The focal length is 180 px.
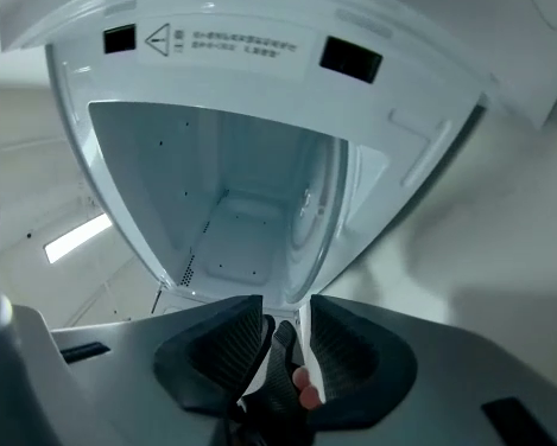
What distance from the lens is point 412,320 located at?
0.059m

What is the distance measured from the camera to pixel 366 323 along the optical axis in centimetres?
6.4

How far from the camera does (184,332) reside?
0.058 meters

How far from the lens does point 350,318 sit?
2.76 inches

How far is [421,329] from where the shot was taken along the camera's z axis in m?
0.053

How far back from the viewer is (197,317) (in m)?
0.070

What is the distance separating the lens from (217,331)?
0.067 metres

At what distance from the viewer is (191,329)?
0.198ft
